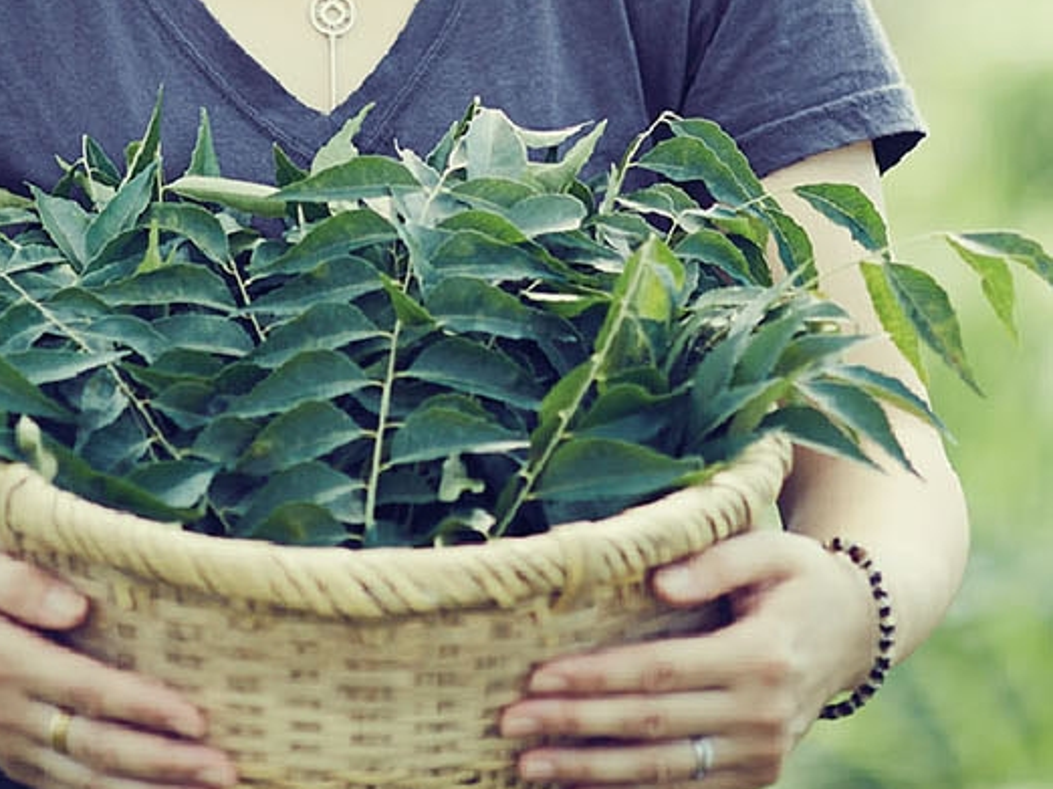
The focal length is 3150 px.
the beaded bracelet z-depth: 116.1 centimeters.
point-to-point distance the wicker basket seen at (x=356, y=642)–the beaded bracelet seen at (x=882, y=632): 23.4 centimeters.
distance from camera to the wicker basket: 103.1 centimeters.
